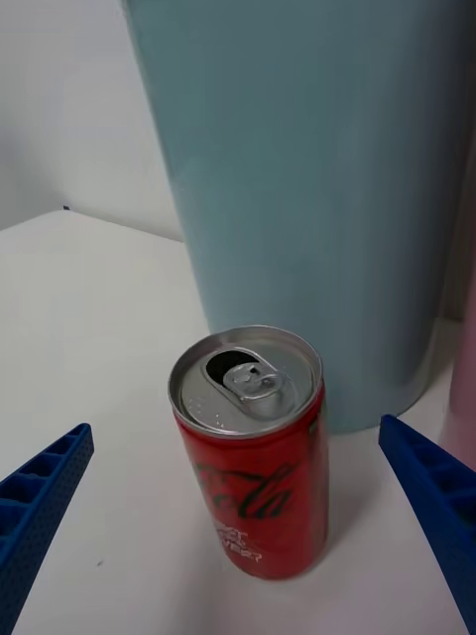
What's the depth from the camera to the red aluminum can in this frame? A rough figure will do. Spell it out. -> eleven centimetres
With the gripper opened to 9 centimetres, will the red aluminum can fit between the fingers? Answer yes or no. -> yes
